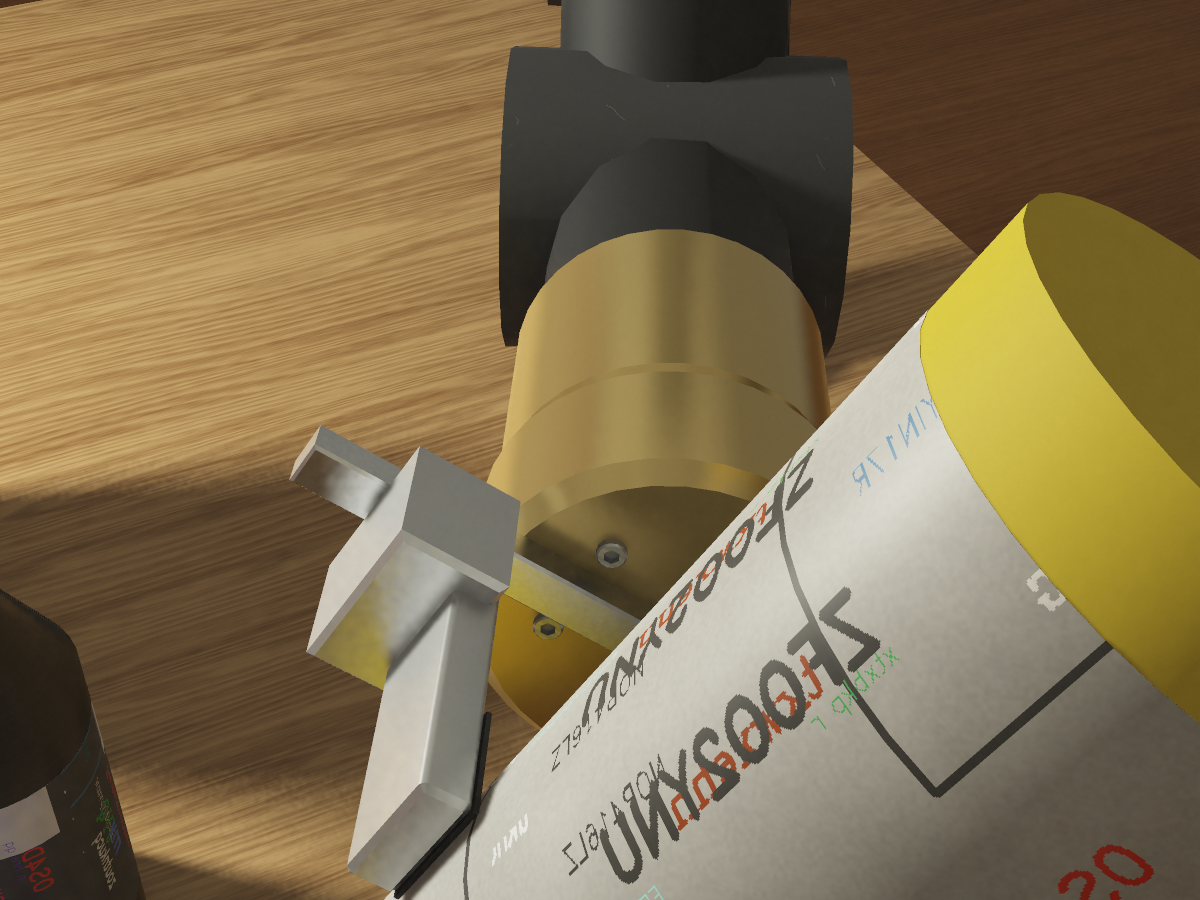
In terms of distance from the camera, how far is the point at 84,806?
0.45 meters

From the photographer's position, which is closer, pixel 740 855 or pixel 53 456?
pixel 740 855

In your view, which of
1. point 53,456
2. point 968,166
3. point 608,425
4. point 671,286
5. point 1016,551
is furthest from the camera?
point 968,166

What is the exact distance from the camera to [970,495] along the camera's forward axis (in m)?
0.15

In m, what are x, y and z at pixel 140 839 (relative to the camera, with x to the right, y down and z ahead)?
(-0.144, 0.122, 0.531)

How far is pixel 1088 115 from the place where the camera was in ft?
8.00

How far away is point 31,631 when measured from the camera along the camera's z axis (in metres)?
0.43

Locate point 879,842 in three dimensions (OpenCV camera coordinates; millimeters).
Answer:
(26, 37, 158)

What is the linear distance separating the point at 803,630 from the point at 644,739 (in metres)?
0.03

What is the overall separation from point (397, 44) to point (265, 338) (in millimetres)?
261

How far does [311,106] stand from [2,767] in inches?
20.21

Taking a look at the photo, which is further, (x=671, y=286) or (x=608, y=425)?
(x=671, y=286)

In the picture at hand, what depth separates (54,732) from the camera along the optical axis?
1.402ft

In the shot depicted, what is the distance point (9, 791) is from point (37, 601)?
7.53 inches

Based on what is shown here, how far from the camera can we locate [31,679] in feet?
1.39

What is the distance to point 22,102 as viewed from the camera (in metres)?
0.86

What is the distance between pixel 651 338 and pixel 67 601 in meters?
0.38

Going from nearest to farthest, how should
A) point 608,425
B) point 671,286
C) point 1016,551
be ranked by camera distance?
point 1016,551
point 608,425
point 671,286

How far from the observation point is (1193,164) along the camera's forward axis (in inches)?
92.35

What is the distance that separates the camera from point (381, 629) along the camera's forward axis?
240 millimetres

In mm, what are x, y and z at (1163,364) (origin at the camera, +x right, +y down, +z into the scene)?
(52, -8, 156)

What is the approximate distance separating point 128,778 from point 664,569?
33.7cm
